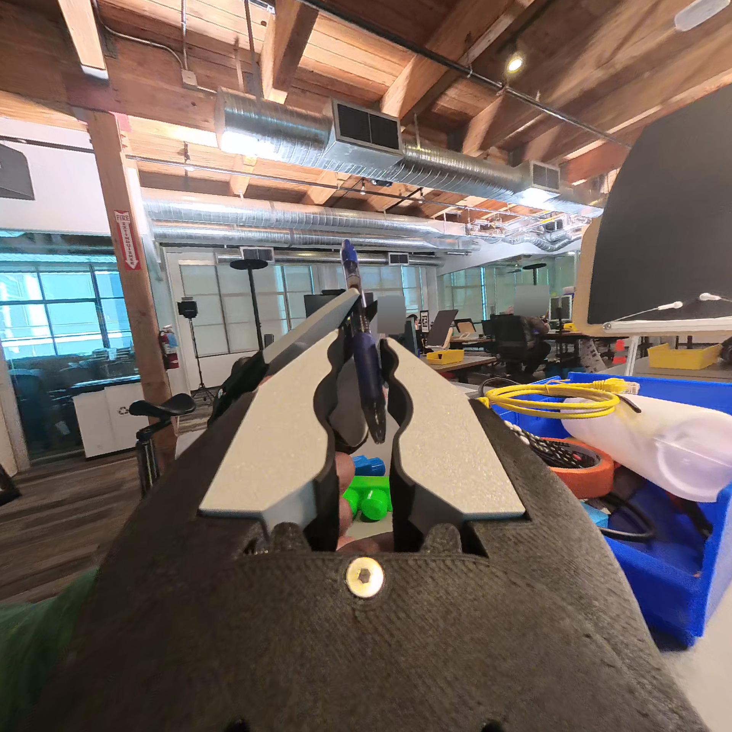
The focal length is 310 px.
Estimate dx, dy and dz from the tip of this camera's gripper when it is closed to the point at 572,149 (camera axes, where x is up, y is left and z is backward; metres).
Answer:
(2.775, -2.664, -3.802)

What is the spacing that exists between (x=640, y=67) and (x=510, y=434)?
524.4 centimetres

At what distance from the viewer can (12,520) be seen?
6.896 feet

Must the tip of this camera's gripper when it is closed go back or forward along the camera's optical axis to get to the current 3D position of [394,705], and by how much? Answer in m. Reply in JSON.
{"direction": "back", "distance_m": 0.114}

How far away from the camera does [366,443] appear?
1.732ft

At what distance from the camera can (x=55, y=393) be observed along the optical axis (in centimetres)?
361.0

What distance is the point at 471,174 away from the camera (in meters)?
3.461

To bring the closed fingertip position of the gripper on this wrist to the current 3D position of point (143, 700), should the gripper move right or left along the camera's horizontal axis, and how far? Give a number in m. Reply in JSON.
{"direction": "left", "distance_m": 0.026}

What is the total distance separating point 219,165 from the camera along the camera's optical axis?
4.108 m

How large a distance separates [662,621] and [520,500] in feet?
0.716

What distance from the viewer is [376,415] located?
0.448ft

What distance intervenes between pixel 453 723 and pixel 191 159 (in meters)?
5.287

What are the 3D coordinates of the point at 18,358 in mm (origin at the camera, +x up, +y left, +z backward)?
(88, 4133, -3652)

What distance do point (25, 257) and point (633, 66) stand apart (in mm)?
7107

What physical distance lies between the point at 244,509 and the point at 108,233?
4743 mm

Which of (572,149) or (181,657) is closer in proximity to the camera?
(181,657)

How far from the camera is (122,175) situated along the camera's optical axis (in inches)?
95.83

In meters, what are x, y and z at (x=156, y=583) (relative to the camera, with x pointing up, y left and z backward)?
(-0.037, 0.035, -0.052)

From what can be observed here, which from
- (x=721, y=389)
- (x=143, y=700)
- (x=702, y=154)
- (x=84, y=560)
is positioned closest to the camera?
(x=143, y=700)

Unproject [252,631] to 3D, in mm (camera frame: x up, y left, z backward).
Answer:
(-38, 16, -44)

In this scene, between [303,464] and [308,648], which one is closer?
[308,648]

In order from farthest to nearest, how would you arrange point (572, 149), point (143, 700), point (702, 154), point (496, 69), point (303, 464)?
point (572, 149) → point (496, 69) → point (702, 154) → point (303, 464) → point (143, 700)

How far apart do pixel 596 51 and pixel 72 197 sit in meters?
5.288

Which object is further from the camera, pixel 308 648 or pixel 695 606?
pixel 695 606

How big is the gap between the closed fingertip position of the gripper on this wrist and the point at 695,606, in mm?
219

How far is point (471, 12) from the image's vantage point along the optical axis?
225.9 centimetres

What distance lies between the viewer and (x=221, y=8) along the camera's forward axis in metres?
2.242
